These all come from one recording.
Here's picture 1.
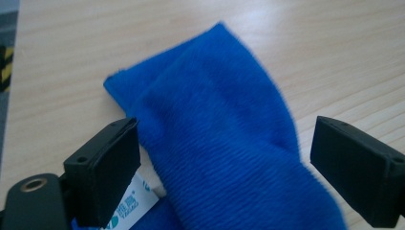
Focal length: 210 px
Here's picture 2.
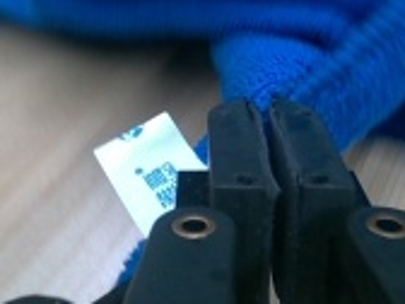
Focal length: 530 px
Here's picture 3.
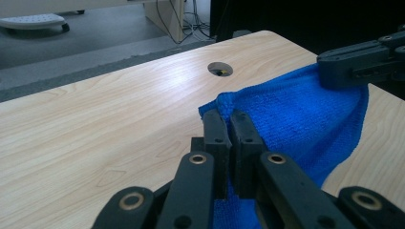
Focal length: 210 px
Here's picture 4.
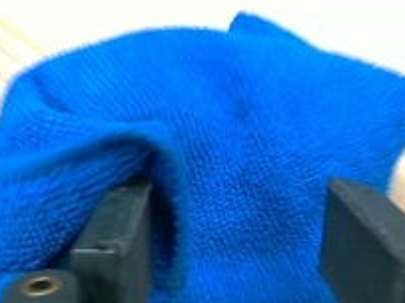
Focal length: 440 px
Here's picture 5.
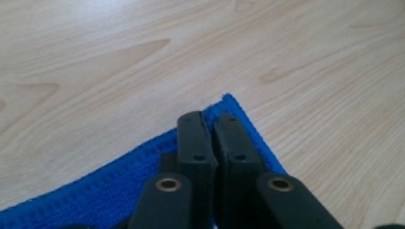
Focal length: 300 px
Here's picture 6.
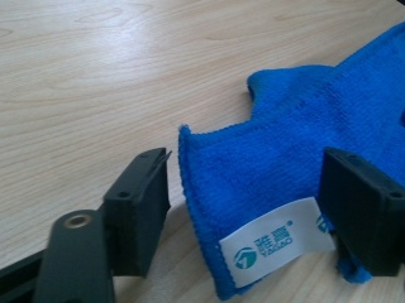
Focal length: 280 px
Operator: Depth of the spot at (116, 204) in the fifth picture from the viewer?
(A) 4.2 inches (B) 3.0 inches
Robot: A
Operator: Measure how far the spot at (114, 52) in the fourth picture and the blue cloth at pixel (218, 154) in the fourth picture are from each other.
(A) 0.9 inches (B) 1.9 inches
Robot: B
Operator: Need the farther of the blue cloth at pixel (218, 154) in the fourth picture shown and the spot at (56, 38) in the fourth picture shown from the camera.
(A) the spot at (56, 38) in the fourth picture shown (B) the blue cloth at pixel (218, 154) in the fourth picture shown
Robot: A
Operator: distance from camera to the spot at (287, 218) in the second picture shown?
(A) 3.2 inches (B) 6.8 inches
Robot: A
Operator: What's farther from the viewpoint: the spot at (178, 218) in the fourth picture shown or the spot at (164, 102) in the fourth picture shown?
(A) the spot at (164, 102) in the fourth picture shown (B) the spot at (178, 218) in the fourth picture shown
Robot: A
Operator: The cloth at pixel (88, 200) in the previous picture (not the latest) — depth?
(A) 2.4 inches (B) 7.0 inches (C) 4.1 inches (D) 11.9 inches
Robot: C
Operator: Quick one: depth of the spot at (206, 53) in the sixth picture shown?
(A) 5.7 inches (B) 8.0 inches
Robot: B
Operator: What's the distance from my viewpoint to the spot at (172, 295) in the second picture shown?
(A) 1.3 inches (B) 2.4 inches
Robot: B
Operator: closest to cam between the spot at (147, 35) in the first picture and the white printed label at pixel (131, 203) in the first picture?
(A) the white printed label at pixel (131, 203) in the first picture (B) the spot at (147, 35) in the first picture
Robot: A
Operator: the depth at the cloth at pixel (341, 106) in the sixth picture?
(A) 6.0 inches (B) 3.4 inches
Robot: A
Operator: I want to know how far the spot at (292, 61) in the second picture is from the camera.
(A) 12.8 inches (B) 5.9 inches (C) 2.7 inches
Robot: B
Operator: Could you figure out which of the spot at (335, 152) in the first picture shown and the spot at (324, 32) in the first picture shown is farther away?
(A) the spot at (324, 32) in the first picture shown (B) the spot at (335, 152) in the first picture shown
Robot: A
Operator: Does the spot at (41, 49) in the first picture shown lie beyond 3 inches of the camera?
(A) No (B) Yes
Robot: B
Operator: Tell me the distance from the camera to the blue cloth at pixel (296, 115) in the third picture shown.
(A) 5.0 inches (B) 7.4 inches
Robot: A
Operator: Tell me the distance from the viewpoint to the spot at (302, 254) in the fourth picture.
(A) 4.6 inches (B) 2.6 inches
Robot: A
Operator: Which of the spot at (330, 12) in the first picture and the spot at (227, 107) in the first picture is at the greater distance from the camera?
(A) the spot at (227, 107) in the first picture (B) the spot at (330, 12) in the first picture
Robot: B
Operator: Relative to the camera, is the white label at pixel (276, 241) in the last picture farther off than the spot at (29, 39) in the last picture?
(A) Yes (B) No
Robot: B
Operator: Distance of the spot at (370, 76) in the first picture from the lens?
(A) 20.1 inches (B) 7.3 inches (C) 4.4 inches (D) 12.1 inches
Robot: B
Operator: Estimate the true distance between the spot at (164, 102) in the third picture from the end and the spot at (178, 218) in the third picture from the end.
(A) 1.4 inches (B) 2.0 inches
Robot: B
